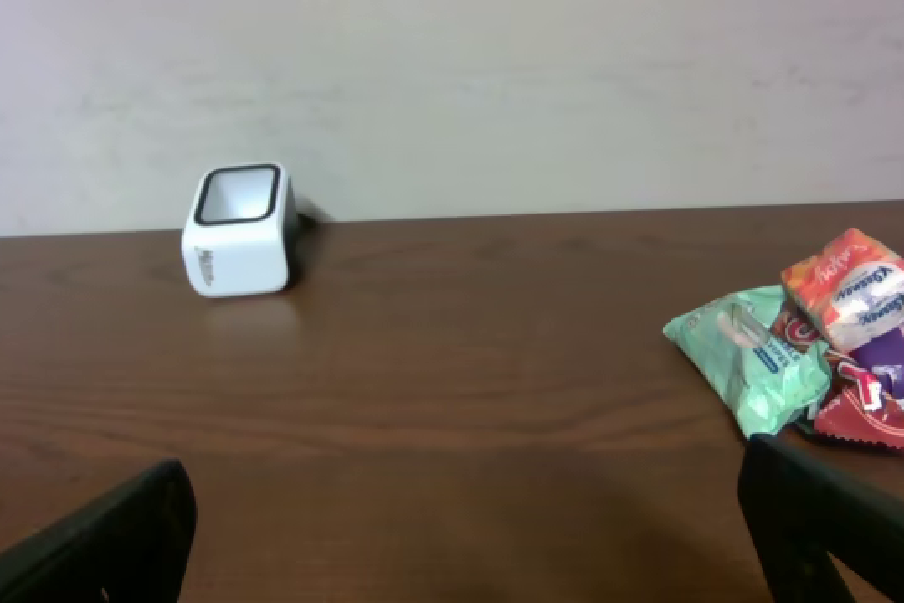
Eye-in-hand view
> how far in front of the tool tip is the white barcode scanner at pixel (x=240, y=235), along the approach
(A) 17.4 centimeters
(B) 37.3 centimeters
B
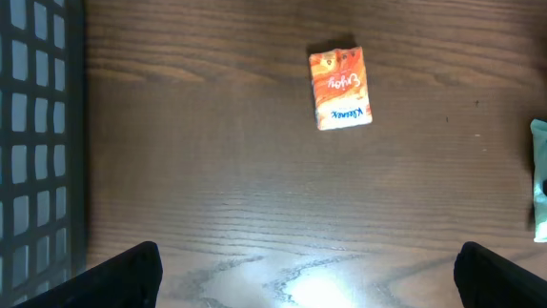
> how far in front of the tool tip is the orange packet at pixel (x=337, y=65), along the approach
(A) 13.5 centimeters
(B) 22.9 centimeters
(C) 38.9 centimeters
B
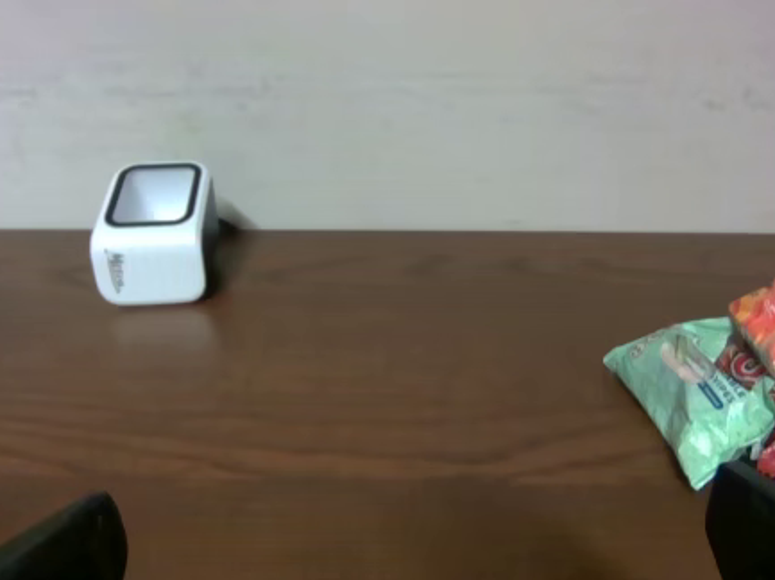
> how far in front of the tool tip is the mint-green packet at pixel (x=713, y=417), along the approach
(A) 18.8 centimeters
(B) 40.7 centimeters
A
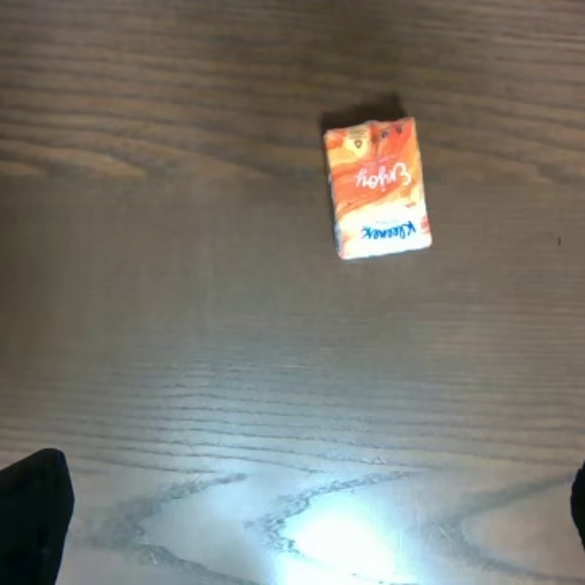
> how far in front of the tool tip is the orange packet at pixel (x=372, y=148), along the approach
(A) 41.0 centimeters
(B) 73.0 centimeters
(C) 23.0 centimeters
C
